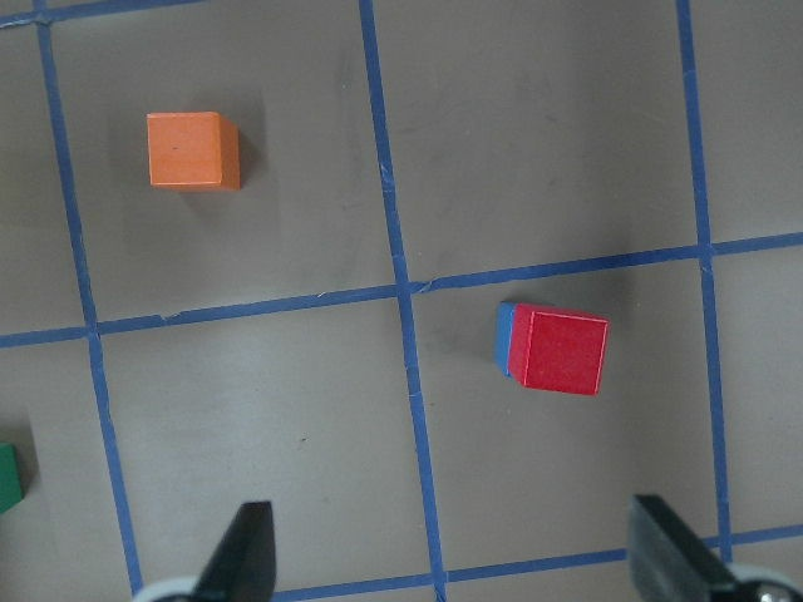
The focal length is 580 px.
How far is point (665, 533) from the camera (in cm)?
12.4
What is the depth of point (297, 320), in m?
0.454
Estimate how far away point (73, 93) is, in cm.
43.7
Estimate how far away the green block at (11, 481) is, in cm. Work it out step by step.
Physical size ≈ 4.7 cm
Endpoints: (11, 445), (11, 507)
Apparent size = 507 - 445 = 62 px
Distance from the camera = focal length × physical size / apparent size = 580 × 4.7 / 62 = 44.0 cm
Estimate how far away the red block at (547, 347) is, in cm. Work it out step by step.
Physical size ≈ 5.8 cm
Endpoints: (511, 343), (602, 355)
Apparent size = √((602 - 511)² + (355 - 343)²) = 92 px
Distance from the camera = focal length × physical size / apparent size = 580 × 5.8 / 92 = 36.6 cm
